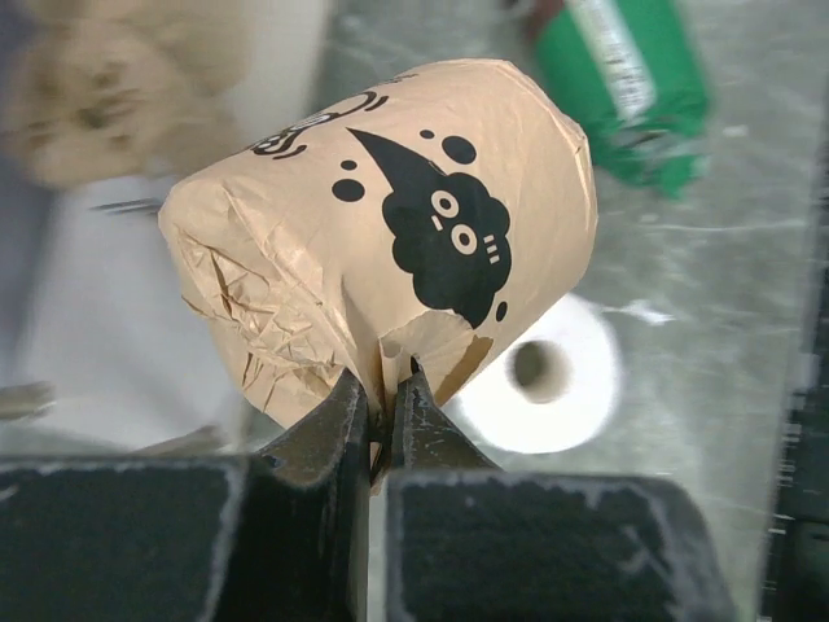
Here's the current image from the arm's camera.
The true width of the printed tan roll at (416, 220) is 3.3 inches.
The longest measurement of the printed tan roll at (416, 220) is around 5.1 inches.
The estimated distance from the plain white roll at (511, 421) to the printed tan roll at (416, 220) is 9.3 inches.
